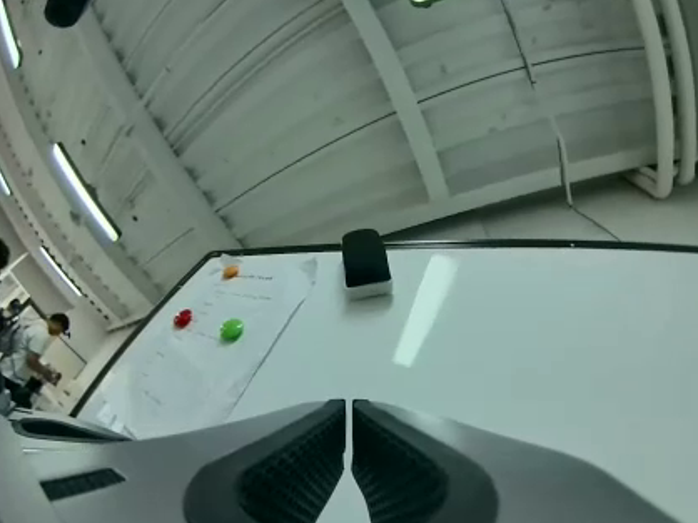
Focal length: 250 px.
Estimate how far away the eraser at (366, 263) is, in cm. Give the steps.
Physical span ~ 5.2 cm
Endpoints: (342, 266), (387, 262)
Span in the image = sqrt((387 - 342)**2 + (266 - 262)**2) = 45 px
Depth = focal length * physical span / span in the image = 250 * 5.2 / 45 = 28.9 cm
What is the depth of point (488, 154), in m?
1.20
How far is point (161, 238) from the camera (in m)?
2.24
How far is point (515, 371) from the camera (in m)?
0.18
